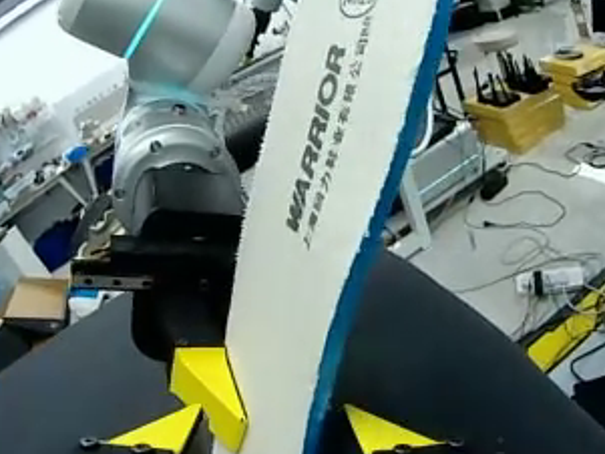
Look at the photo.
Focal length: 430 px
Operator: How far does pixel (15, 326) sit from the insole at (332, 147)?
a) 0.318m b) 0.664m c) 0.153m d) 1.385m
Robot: d
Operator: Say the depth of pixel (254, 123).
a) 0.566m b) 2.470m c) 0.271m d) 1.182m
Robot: d
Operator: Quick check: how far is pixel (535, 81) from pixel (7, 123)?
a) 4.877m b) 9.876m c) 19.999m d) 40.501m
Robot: a
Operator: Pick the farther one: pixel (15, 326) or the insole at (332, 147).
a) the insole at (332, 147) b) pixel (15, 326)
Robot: b
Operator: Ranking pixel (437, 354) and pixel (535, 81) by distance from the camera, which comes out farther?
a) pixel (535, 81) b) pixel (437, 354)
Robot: a
